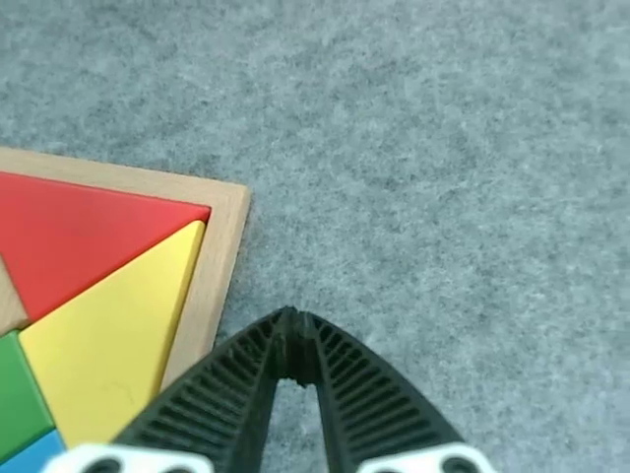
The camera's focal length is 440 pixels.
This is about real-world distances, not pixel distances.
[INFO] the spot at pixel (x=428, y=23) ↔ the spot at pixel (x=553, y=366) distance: 13 cm
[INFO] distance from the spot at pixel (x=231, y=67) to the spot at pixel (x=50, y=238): 9 cm
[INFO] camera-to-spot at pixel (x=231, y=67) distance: 17 cm
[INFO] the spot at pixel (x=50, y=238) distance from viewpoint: 15 cm
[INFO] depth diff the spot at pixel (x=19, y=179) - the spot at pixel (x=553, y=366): 2 cm
